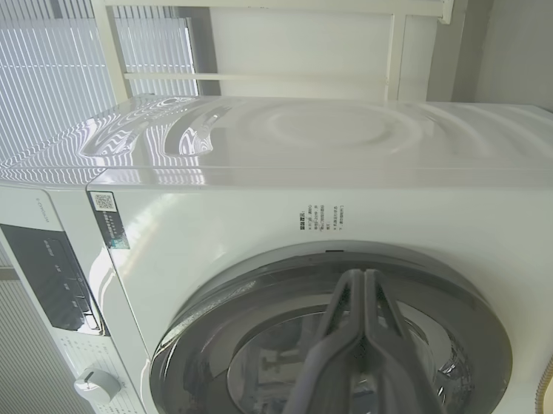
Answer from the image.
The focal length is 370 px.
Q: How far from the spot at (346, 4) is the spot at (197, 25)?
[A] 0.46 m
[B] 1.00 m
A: A
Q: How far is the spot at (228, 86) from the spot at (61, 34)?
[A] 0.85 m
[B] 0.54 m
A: B
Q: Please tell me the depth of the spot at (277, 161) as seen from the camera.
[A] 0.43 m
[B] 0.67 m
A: A
